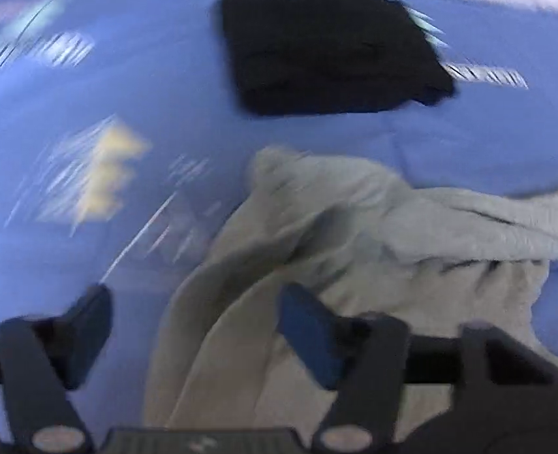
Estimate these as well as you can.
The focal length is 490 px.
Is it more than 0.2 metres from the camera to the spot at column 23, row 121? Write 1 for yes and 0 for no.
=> 1
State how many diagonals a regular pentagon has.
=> A regular pentagon has five diagonals.
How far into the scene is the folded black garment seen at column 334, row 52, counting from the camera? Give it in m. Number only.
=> 0.439
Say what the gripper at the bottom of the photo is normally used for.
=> It is normally used for grasping and moving objects.
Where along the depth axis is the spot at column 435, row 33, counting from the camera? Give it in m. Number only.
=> 0.634
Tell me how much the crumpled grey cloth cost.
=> Can't tell from the photo.
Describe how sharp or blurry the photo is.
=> Blurry, with noticeable motion blur.
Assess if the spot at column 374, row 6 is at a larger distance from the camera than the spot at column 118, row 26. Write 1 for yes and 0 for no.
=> 0
